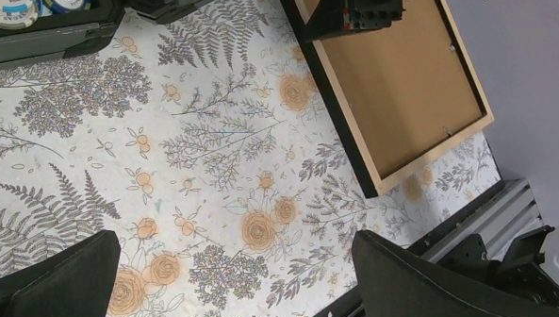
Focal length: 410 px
What's the depth of the point at x=24, y=118 in this frame? Reply in plain English. Along the camera's viewing axis, the point at x=24, y=118 is 31 cm out.
Tell me the distance from the viewpoint to the point at x=182, y=138. Reply in plain English. The distance between the camera and the point at x=182, y=138 comes out to 39 cm.
Estimate how far the point at x=199, y=178 lies from the point at x=24, y=118 in the physical scene. Reply in plain English. The distance from the point at x=24, y=118 to the point at x=199, y=178 is 16 cm.
For this image, is the camera closer to the point at x=199, y=178 or not, when compared with the point at x=300, y=136? Answer yes or no. yes
Of the point at x=348, y=54 and the point at x=134, y=75, which has the smaller depth? Reply in plain English. The nearer to the camera, of the point at x=348, y=54 and the point at x=134, y=75, is the point at x=134, y=75.
